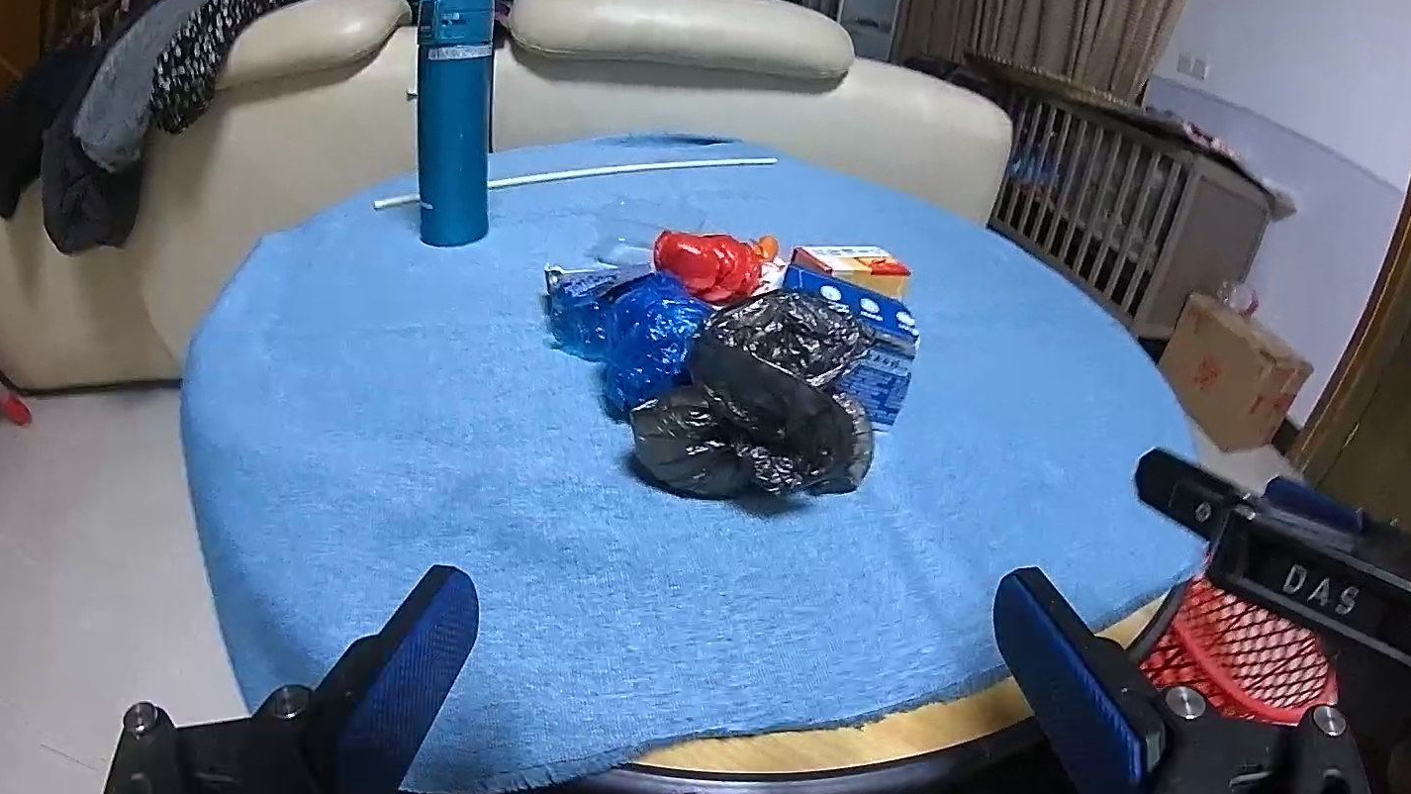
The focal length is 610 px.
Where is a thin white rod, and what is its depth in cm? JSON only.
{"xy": [623, 169], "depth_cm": 69.6}
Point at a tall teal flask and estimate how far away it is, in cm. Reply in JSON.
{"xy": [450, 113], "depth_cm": 40.7}
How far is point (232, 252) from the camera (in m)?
0.744
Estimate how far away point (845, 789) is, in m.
0.162
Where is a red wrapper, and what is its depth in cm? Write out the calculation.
Pixel: (703, 256)
Edge pixels: (654, 265), (763, 272)
Apparent span = √((763 - 654)² + (272 - 265)²) = 109 px
Physical span ≈ 7.1 cm
Depth = focal length × physical span / apparent span = 610 × 7.1 / 109 = 39.7 cm
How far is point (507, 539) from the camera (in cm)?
22.7
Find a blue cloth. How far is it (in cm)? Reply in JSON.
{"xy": [387, 413], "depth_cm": 27.5}
